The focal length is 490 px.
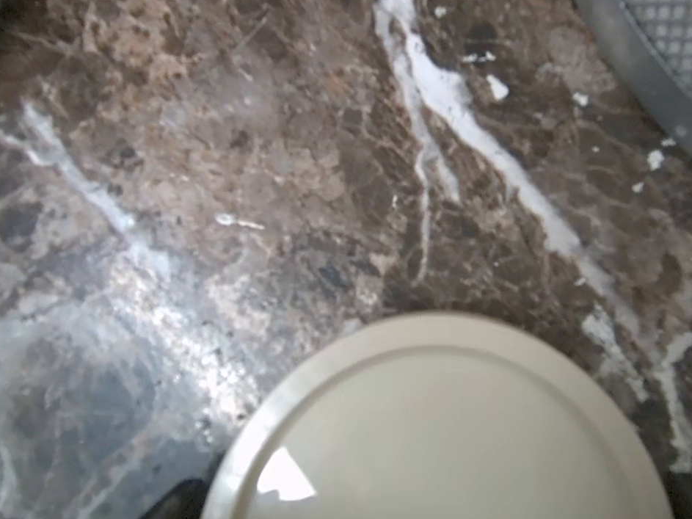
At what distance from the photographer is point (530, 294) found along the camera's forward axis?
0.332 ft

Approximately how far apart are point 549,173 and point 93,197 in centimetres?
9.8

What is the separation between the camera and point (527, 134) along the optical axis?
0.103 metres

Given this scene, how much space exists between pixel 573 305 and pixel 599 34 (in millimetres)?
56

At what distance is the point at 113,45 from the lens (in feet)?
0.383

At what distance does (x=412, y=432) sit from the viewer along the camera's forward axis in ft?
0.288

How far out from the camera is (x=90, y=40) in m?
0.117

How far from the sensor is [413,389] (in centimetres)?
8.9

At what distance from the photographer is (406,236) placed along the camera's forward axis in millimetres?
106

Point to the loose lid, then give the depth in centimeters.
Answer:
(437, 456), 8.6 centimeters

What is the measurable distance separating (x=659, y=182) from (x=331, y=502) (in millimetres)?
90

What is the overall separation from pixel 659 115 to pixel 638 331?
0.044m

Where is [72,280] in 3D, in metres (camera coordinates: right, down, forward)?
(-0.055, 0.003, 0.115)

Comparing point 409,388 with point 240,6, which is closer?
point 409,388

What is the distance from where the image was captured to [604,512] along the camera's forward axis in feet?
0.265

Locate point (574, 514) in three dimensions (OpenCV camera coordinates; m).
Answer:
(0.039, 0.041, 0.082)

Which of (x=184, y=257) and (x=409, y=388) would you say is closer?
(x=409, y=388)
